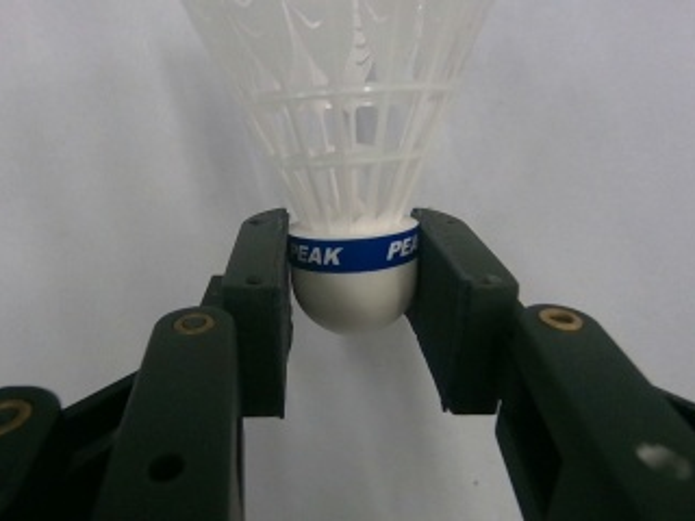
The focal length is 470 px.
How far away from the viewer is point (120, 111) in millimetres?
133

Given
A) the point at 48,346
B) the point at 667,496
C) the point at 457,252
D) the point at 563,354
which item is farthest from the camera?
the point at 48,346

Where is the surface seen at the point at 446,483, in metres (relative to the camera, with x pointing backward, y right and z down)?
(-0.128, 0.026, 0.060)

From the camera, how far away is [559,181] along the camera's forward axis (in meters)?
0.135

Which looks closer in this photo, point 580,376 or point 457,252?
point 580,376

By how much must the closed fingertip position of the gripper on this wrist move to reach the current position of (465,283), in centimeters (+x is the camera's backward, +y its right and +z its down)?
(3.3, 1.8, -0.3)

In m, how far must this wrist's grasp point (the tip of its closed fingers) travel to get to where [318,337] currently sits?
0.025

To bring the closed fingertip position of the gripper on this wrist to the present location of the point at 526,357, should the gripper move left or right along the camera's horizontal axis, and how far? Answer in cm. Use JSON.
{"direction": "right", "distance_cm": 2.6}

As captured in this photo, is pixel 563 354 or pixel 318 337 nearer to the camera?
pixel 563 354

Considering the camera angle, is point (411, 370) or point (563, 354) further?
point (411, 370)

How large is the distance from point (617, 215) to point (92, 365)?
15.2 cm

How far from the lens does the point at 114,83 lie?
13.3 cm

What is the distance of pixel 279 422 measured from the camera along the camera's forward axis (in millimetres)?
128

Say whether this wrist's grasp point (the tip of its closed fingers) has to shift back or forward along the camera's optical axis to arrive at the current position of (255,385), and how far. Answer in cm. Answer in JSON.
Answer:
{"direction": "back", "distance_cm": 3.3}

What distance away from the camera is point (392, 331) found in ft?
0.429

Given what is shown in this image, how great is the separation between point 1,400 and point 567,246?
0.433 feet

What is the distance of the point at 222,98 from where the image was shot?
134 mm

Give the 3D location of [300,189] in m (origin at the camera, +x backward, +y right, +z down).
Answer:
(-0.093, -0.009, -0.014)

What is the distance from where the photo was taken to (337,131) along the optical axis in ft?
0.282

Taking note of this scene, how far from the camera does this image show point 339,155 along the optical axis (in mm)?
88

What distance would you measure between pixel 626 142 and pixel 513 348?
0.299 feet

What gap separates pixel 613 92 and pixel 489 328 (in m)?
0.096

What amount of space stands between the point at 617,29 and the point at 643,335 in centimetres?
8.7

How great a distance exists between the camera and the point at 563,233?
0.134 metres

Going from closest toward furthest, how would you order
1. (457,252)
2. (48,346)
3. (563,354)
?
1. (563,354)
2. (457,252)
3. (48,346)

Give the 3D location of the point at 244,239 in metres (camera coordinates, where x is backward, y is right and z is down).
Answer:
(-0.093, -0.021, -0.004)

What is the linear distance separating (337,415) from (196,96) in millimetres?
99
